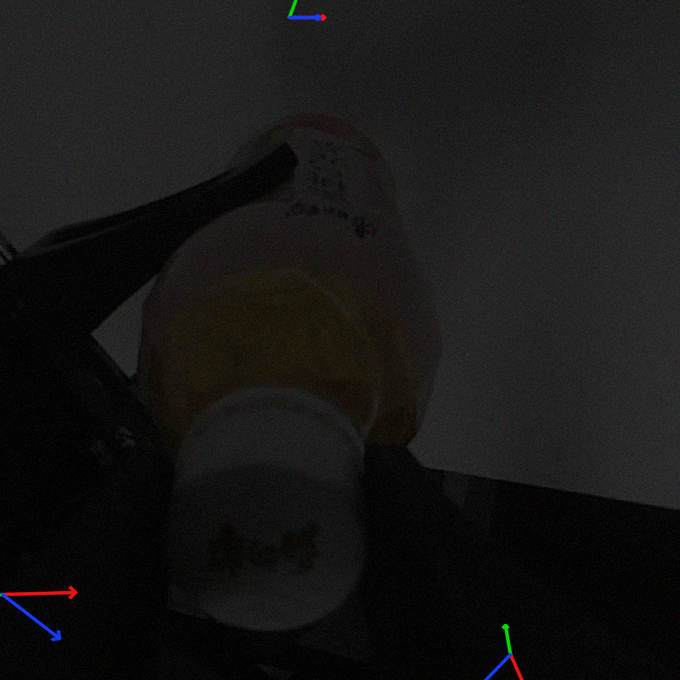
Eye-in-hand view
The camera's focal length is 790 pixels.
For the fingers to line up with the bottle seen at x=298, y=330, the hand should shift 0.2 inches right.
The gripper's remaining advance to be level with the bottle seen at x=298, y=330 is 0.8 inches.
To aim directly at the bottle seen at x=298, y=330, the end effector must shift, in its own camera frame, up.
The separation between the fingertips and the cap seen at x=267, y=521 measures 0.7 inches.
